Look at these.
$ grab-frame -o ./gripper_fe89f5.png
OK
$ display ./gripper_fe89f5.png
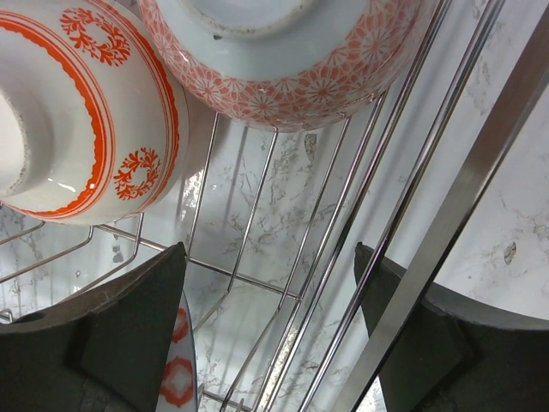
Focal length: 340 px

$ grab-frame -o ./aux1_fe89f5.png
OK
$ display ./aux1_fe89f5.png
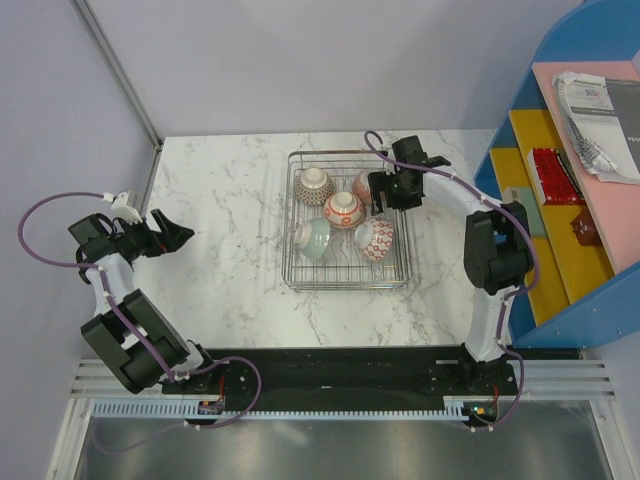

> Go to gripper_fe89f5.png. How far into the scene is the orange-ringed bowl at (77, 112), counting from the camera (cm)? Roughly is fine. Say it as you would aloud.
twelve centimetres
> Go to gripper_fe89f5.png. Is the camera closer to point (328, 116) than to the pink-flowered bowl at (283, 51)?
no
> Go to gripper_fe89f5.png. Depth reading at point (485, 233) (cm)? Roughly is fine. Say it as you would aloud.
nineteen centimetres
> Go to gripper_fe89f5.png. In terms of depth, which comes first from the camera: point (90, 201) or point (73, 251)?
point (90, 201)
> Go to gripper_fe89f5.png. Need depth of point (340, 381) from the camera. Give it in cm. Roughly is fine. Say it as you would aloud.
twenty-five centimetres
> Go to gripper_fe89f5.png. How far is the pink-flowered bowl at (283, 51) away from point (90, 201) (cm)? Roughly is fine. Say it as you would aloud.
ten centimetres
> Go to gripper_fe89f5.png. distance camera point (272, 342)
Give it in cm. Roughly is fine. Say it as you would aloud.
twenty-four centimetres
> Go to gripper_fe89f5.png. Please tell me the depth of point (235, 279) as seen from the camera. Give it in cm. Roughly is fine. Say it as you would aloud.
twenty-three centimetres
